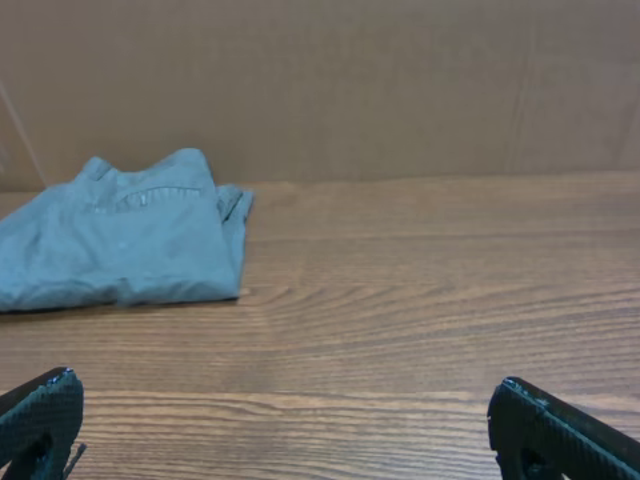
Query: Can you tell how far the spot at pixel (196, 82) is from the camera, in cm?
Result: 53.4 centimetres.
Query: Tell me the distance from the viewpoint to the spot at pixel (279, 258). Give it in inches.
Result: 17.6 inches.
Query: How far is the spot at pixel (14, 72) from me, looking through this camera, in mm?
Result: 529 millimetres.
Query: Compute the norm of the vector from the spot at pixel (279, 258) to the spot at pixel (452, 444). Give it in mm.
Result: 243 millimetres.
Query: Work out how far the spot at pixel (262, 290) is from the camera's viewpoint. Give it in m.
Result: 0.400 metres.
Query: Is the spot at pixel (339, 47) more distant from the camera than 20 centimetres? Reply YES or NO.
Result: YES.
